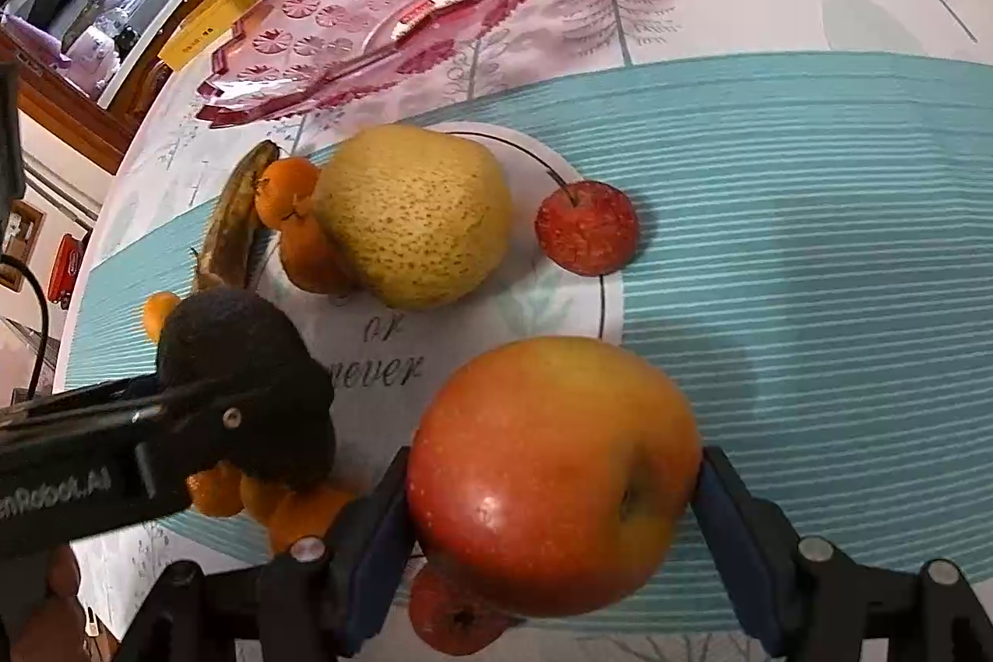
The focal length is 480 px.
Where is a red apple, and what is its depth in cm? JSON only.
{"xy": [586, 226], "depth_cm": 14.9}
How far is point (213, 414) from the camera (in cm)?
9.7
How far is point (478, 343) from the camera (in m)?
0.173
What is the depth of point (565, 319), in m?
0.166
